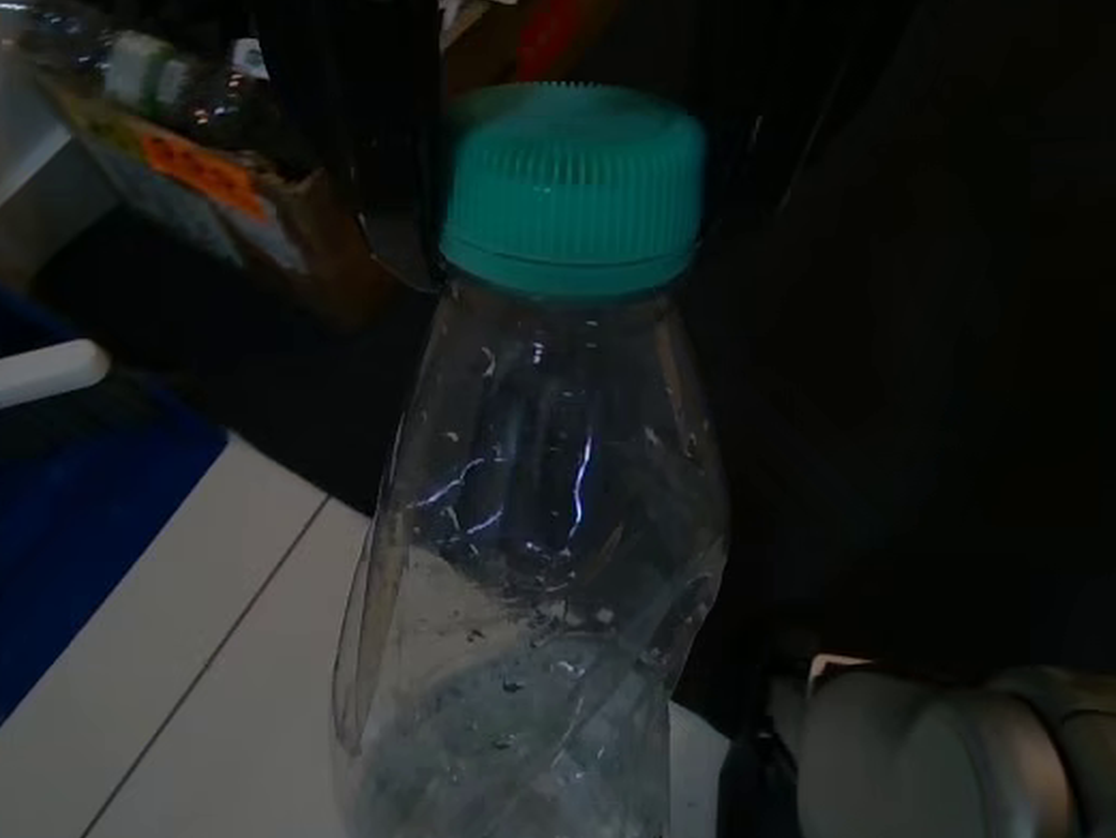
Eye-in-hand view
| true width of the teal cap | 2.4cm |
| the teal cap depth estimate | 7.6cm |
